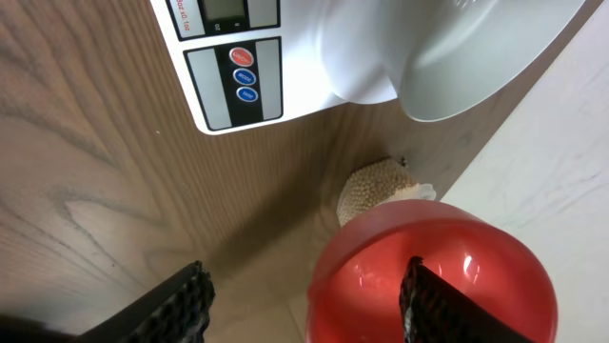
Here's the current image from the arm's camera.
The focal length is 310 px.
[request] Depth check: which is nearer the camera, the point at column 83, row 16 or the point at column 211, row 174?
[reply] The point at column 83, row 16
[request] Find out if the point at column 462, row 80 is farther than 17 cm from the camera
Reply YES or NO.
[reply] YES
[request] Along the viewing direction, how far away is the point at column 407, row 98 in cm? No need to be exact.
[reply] 19 cm
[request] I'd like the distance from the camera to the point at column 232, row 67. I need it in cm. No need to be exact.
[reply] 19 cm
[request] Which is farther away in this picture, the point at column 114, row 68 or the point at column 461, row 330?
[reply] The point at column 114, row 68
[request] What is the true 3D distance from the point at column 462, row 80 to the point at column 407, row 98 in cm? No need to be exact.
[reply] 6 cm
